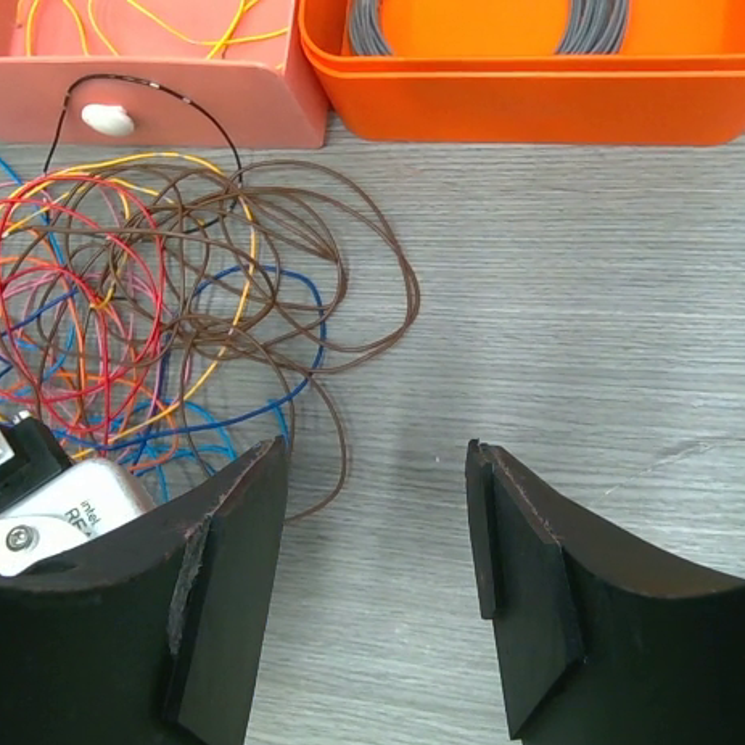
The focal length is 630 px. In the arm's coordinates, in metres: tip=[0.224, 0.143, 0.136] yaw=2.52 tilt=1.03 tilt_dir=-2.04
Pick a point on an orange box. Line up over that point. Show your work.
Orange box: at (700, 65)
Where the gripper would land: (446, 467)
Error right in the image ≈ 0.095 m
Error up in the image ≈ 0.134 m
Image right, in the arm's axes = (cos(yaw), sin(yaw)) = (cos(2.52), sin(2.52)) = (-0.813, 0.582)
Image up, in the arm's axes = (-sin(yaw), cos(yaw)) = (-0.582, -0.813)
Move = error right × image right + error up × image up = 0.095 × (-0.813, 0.582) + 0.134 × (-0.582, -0.813) = (-0.155, -0.054) m
Goal = tip + move = (0.224, 0.143) + (-0.155, -0.054) = (0.069, 0.089) m
Distance to move = √((-0.155)² + (-0.054)²) = 0.164 m
Lined up already (within 0.02 m)? 0.164 ≥ 0.02, so no
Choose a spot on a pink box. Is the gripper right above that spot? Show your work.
Pink box: at (279, 113)
Where the gripper would land: (446, 467)
Error right in the image ≈ -0.064 m
Error up in the image ≈ 0.146 m
Image right, in the arm's axes = (cos(yaw), sin(yaw)) = (cos(2.52), sin(2.52)) = (-0.813, 0.582)
Image up, in the arm's axes = (-sin(yaw), cos(yaw)) = (-0.582, -0.813)
Move = error right × image right + error up × image up = -0.064 × (-0.813, 0.582) + 0.146 × (-0.582, -0.813) = (-0.033, -0.156) m
Goal = tip + move = (0.224, 0.143) + (-0.033, -0.156) = (0.191, -0.013) m
Distance to move = √((-0.033)² + (-0.156)²) = 0.159 m
Lined up (within 0.02 m)? 0.159 ≥ 0.02, so no
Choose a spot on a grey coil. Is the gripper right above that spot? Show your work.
Grey coil: at (594, 39)
Where the gripper would land: (446, 467)
Error right in the image ≈ 0.065 m
Error up in the image ≈ 0.178 m
Image right, in the arm's axes = (cos(yaw), sin(yaw)) = (cos(2.52), sin(2.52)) = (-0.813, 0.582)
Image up, in the arm's axes = (-sin(yaw), cos(yaw)) = (-0.582, -0.813)
Move = error right × image right + error up × image up = 0.065 × (-0.813, 0.582) + 0.178 × (-0.582, -0.813) = (-0.156, -0.107) m
Goal = tip + move = (0.224, 0.143) + (-0.156, -0.107) = (0.068, 0.036) m
Distance to move = √((-0.156)² + (-0.107)²) = 0.189 m
Lined up (within 0.02 m)? 0.189 ≥ 0.02, so no
